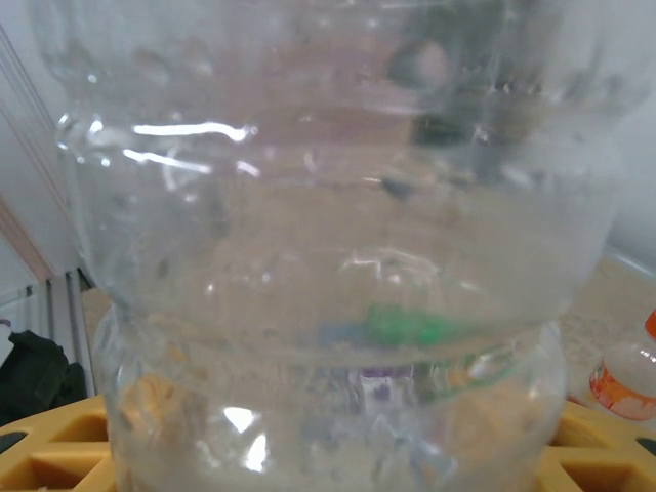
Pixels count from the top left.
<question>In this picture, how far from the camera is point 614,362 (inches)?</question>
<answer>14.4 inches</answer>
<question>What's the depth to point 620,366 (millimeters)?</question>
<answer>360 millimeters</answer>
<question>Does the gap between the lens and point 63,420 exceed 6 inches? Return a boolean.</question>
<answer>False</answer>
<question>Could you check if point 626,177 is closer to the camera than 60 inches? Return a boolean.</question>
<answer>True</answer>
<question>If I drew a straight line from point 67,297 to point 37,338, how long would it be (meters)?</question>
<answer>0.282 meters</answer>
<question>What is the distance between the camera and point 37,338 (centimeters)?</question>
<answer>38.9 centimeters</answer>
